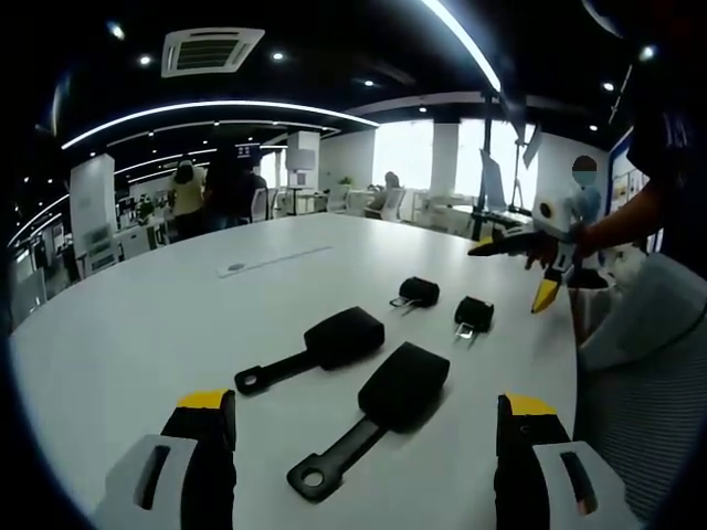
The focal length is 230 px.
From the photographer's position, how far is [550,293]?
0.723 ft

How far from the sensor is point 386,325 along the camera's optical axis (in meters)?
0.291

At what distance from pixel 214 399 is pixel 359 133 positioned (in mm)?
5978

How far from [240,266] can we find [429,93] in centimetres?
428.1

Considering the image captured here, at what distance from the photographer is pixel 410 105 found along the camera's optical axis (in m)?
3.502

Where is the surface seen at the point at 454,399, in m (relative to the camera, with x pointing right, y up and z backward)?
(0.082, -0.105, -0.184)

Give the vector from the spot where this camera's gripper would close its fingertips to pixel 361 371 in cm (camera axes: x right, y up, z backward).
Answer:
(-0.6, -2.7, -10.2)

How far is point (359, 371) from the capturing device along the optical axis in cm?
21.7

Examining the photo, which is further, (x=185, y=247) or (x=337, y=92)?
(x=337, y=92)

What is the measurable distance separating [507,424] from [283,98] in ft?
16.972

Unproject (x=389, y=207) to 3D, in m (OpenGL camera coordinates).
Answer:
(0.383, 1.179, -3.444)

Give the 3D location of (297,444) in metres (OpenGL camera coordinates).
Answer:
(-0.050, -0.120, -0.140)

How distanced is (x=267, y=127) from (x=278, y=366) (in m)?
6.122

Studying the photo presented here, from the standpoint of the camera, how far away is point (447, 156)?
3697 mm

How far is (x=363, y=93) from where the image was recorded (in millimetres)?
3526

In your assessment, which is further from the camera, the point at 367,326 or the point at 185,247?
the point at 185,247

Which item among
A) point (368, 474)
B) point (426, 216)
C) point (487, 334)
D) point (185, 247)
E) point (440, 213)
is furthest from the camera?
point (426, 216)

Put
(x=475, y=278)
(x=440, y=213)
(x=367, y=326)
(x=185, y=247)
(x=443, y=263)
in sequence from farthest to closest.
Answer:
(x=440, y=213) > (x=185, y=247) > (x=443, y=263) > (x=475, y=278) > (x=367, y=326)

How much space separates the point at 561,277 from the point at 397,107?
194.17 inches

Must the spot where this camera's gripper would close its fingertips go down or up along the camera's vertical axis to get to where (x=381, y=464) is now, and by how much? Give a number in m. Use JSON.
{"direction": "down", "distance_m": 0.069}

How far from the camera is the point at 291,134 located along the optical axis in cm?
482.0

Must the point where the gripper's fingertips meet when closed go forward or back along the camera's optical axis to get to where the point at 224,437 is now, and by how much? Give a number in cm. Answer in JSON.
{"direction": "back", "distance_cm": 5.9}

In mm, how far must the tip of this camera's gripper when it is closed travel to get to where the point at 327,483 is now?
77

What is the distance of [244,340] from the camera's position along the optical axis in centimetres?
24.5

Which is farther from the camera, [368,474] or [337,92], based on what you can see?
[337,92]

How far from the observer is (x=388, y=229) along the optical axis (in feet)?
2.686

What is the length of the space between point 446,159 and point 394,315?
4.413 metres
